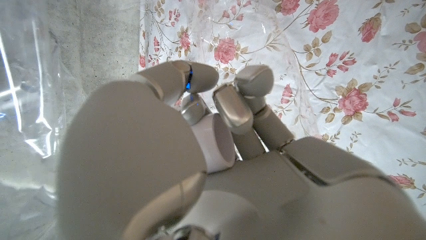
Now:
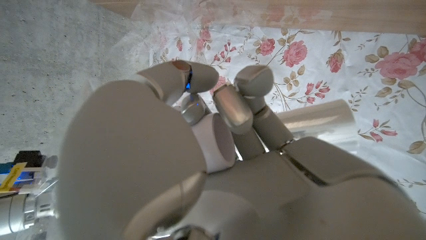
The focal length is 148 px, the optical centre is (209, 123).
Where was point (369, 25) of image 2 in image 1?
out of view
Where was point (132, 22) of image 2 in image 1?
out of view
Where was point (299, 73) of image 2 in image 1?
[323, 41]
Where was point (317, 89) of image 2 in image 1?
[341, 61]
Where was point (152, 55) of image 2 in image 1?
[143, 5]
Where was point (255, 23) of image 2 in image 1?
out of view
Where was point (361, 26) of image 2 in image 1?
out of view
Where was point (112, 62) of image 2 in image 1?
[93, 8]
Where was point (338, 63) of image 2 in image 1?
[372, 31]
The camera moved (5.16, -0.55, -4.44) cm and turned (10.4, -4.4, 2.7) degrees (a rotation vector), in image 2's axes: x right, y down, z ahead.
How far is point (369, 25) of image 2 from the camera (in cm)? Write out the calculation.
In image 1: out of view, so can't triangulate
Estimated depth ≈ 30.9 cm
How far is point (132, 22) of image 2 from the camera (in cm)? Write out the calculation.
In image 1: out of view, so can't triangulate
Estimated depth ≈ 79.1 cm
